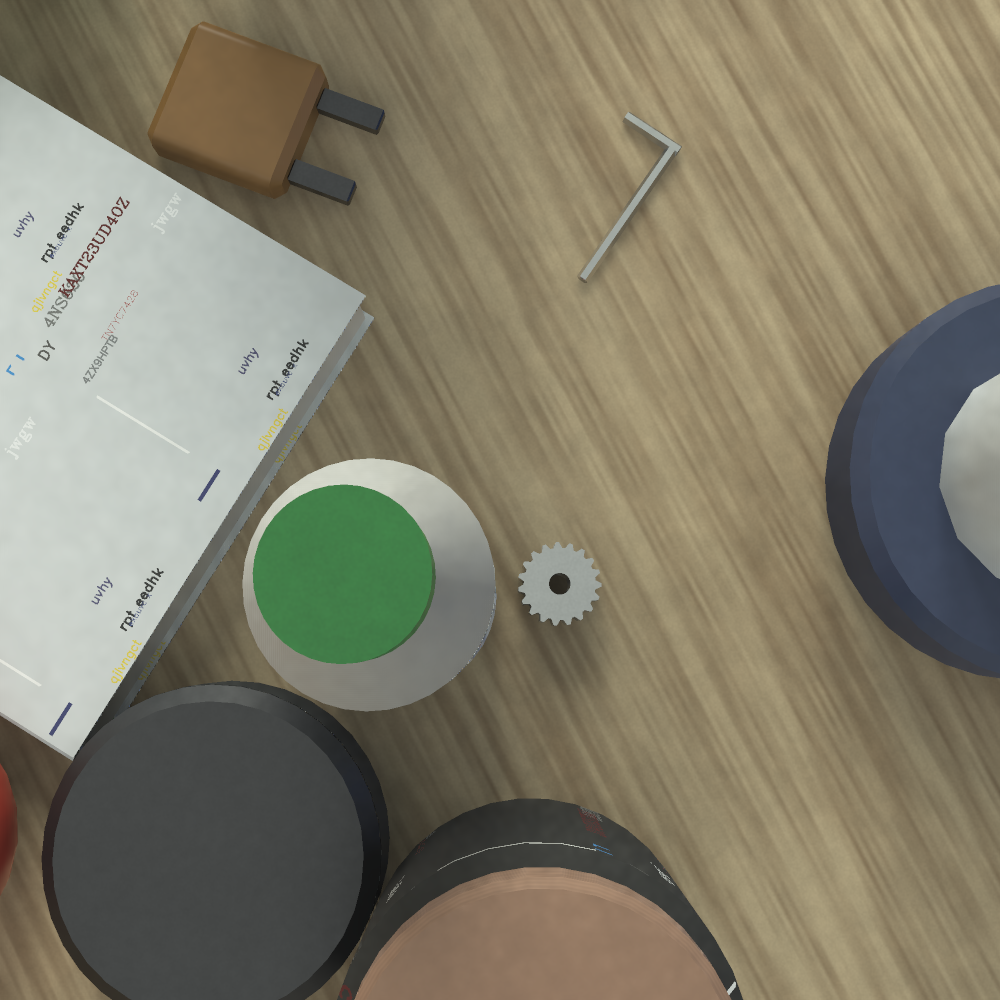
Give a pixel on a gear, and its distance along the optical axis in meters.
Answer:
(572, 574), 0.367 meters

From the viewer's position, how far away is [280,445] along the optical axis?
379mm

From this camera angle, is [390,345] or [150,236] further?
[390,345]

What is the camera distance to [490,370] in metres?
0.388

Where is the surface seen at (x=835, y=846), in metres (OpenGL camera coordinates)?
(0.091, -0.094, -0.375)

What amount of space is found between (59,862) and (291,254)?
16.5cm

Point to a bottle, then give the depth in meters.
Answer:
(369, 585), 0.230 meters

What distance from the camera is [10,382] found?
1.184ft

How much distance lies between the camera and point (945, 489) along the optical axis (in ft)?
1.135

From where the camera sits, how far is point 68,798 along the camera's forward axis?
34.2cm

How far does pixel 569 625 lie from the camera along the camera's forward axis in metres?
0.381

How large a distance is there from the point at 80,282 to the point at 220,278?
3.7cm

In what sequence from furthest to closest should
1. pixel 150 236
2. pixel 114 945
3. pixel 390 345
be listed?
1. pixel 390 345
2. pixel 150 236
3. pixel 114 945

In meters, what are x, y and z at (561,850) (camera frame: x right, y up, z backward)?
(0.013, -0.073, -0.289)

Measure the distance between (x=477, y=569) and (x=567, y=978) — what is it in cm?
8.1

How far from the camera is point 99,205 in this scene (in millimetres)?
365

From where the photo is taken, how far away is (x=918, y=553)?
34.8cm

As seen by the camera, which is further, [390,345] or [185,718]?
[390,345]

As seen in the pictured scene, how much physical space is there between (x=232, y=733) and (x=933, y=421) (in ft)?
0.636
